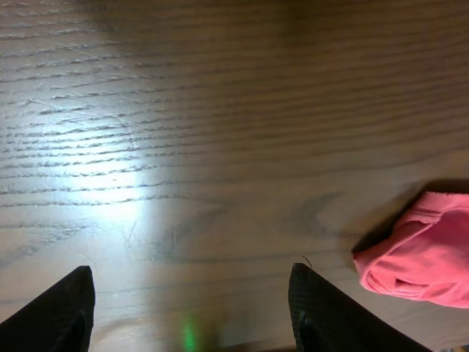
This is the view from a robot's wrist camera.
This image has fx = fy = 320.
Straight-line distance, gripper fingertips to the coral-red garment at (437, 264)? 222 mm
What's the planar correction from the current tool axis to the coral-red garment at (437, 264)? 177 mm right / 81 mm down
